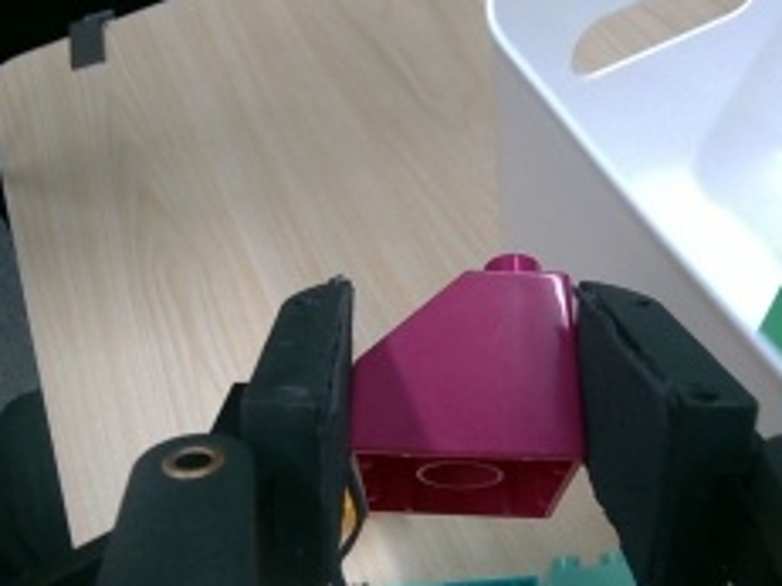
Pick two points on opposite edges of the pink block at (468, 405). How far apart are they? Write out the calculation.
Physical size ≈ 3.8 cm
Edges: (468, 272), (468, 513)
Size in pixels = 513 − 272 = 241 px
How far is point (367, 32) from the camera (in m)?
0.429
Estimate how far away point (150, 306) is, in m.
0.340
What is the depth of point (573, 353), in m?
0.101
